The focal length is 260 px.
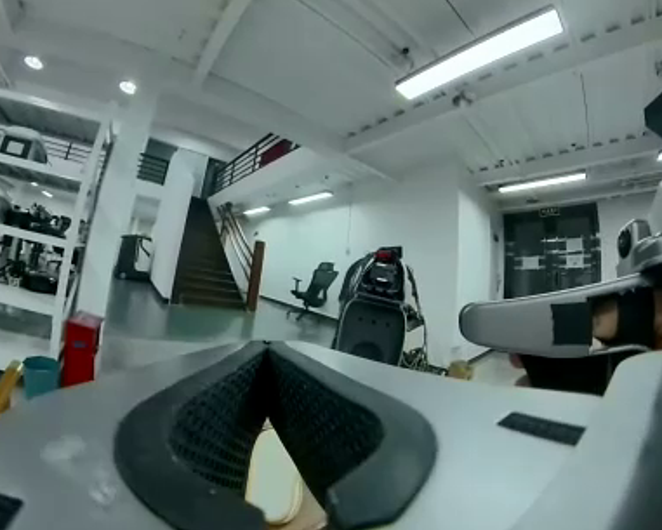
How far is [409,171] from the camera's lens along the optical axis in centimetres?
386.3

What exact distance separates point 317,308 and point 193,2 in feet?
15.39

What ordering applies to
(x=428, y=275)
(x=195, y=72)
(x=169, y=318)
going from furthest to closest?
(x=428, y=275), (x=169, y=318), (x=195, y=72)

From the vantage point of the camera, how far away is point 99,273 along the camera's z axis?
1.49 m

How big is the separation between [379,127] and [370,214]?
1721 mm

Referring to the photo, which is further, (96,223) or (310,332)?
(310,332)

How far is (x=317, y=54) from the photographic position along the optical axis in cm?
176.4

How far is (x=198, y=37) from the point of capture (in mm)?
1455

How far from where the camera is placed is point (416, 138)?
300.6cm

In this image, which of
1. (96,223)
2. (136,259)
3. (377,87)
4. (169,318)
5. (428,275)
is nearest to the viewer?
(96,223)

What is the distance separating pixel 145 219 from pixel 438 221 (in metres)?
6.82

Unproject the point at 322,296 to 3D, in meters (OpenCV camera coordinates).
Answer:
(-0.141, 0.540, 4.637)

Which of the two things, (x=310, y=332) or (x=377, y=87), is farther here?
(x=310, y=332)

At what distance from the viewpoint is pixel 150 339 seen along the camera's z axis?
1.91 meters

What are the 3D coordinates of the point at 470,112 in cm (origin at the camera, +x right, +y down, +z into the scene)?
(150.4, -147.4, 239.1)

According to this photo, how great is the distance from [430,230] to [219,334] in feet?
9.61

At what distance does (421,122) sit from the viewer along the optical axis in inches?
94.31

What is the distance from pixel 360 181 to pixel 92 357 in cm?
441.5

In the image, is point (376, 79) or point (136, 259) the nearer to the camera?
point (376, 79)

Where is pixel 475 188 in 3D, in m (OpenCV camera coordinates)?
(2.233, -1.072, 3.855)

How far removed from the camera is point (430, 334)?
3.46 m

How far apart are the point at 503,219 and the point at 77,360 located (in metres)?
6.53

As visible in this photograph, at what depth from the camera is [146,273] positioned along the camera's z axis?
4802mm
